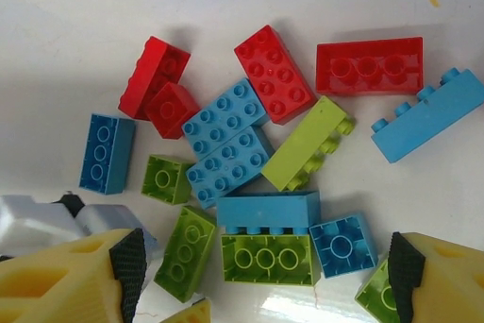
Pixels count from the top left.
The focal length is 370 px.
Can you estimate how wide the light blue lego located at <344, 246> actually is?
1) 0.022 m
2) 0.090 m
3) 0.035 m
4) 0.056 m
3) 0.035 m
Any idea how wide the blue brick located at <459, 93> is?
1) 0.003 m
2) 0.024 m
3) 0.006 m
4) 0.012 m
2) 0.024 m
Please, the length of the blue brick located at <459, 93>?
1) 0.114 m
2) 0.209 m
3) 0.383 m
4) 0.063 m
4) 0.063 m
